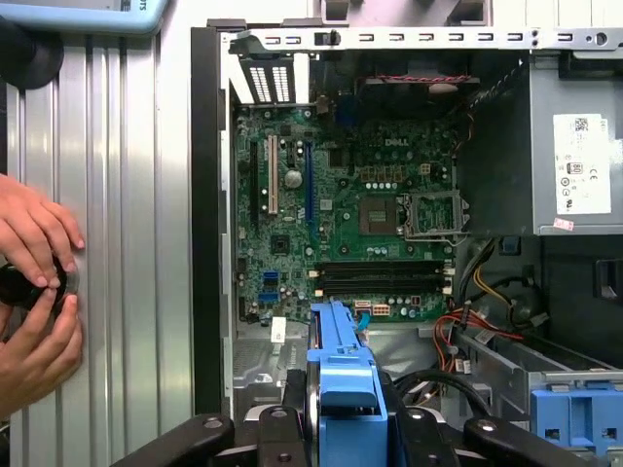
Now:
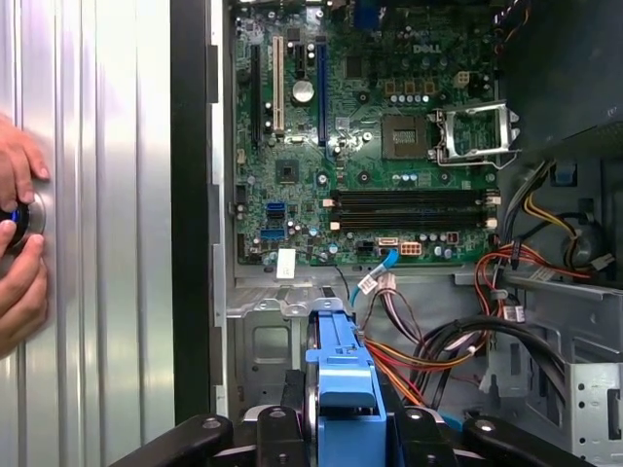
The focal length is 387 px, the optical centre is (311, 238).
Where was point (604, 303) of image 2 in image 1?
[515, 375]
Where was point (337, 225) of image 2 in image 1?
[320, 292]
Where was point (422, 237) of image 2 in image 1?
[391, 301]
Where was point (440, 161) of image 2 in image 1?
[406, 236]
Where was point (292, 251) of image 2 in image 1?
[283, 318]
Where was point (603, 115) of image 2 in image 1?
[518, 229]
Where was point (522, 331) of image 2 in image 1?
[464, 386]
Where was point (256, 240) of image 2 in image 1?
[254, 303]
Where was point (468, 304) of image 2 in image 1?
[427, 355]
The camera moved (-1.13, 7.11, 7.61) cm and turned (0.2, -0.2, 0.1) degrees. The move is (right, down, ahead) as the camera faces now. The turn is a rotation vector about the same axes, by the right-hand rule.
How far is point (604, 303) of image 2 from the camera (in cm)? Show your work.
Match in image 1: (515, 375)
Lens distortion: small
Corrected for the turn = (515, 375) rotated by (-0.2, 0.2, -0.1) degrees = (517, 376)
Parallax in x = 517 - 604 = -87 px
Pixels from centre = 517 - 311 = 206 px
Depth = (focal length × move right - pixels from centre × move ahead) / parallax = (387 × (-1.13) - 206 × 7.61) / (-87) = (-437.31 - 1567.66) / (-87) = -2004.97 / (-87) = 23.0 cm
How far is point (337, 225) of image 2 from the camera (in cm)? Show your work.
Match in image 1: (320, 292)
Lens distortion: small
Corrected for the turn = (320, 292) rotated by (-0.2, 0.2, -0.1) degrees = (321, 293)
Parallax in y = 293 - 225 = 68 px
Pixels from centre = 293 - 238 = 55 px
Depth = (focal length × move down - pixels from centre × move ahead) / parallax = (387 × 7.11 - 55 × 7.61) / 68 = (2751.57 - 418.55) / 68 = 2333.02 / 68 = 34.3 cm
